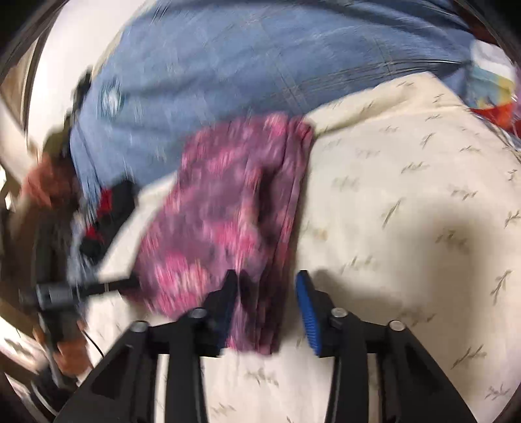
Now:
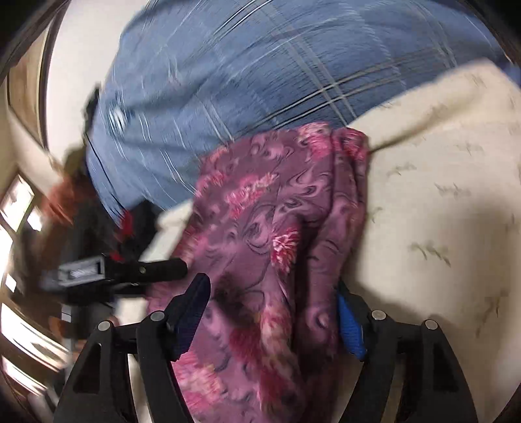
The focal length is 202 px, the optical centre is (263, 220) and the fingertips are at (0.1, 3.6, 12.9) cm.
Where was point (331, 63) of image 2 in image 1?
[296, 71]
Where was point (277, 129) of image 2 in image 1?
[250, 117]
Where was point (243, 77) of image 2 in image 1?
[229, 76]
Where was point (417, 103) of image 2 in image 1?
[356, 102]
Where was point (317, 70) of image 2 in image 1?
[285, 75]
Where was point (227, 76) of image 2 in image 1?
[217, 74]
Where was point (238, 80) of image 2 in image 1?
[225, 78]
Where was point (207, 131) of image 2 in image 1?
[194, 117]
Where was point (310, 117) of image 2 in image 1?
[274, 108]
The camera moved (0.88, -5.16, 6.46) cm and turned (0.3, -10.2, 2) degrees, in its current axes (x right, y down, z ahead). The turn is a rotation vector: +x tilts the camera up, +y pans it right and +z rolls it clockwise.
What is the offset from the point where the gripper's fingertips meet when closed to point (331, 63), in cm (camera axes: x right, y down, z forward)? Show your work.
In image 1: (296, 71)
Lens distortion: too large to triangulate
Depth by eye ≈ 14.8 cm
Right of the camera ≈ 6.9 cm
Down from the camera ≈ -15.8 cm
Offset = (right, down, depth) - fingertips = (6.9, -15.8, 14.8) - (0.1, 3.6, 12.9) = (6.8, -19.4, 1.9) cm
Is that point where the fingertips would close? no
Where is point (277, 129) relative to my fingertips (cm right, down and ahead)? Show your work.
In image 1: (250, 117)
Lens distortion: too large to triangulate
Depth by eye ≈ 22.5 cm
Right of the camera ≈ 1.7 cm
Down from the camera ≈ -11.0 cm
Offset = (right, down, depth) - fingertips = (1.7, -11.0, 22.5) - (0.1, 3.6, 12.9) = (1.6, -14.6, 9.6) cm
Is that point where the fingertips would close? no
